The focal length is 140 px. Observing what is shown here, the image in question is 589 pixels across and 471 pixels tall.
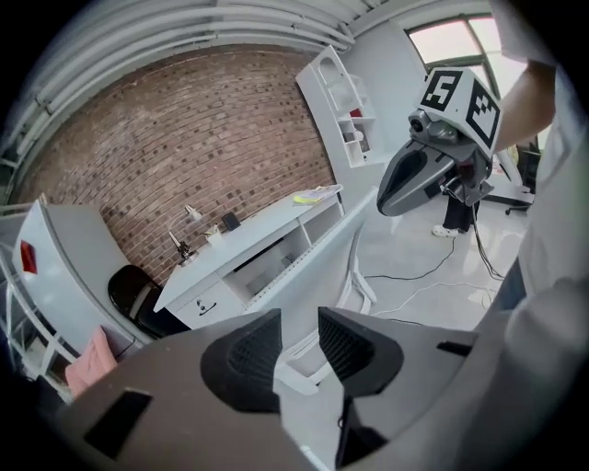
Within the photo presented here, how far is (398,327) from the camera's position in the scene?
0.057 meters

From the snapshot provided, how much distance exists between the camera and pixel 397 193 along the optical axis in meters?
0.133

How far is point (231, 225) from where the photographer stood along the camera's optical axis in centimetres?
94.5

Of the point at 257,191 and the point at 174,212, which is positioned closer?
the point at 174,212

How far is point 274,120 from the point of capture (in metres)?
1.063

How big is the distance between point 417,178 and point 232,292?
2.563 ft

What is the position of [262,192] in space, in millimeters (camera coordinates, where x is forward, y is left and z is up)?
(1166, 304, 391)

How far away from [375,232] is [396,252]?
15.88 inches

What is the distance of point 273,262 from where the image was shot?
122.4 cm

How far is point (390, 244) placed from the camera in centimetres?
120.7

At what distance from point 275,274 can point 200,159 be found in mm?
1164

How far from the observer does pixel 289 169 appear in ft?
4.112

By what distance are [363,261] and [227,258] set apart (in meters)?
1.093

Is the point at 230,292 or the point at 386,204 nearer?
the point at 386,204

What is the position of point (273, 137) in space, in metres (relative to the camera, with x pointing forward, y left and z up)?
(1.099, 0.216, 0.910)

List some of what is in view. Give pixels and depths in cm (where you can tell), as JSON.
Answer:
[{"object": "white desk", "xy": [258, 230], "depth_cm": 74.1}, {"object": "white shelf", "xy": [346, 100]}]

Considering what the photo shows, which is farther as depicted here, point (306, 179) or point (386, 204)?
point (306, 179)

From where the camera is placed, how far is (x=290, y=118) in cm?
113.1
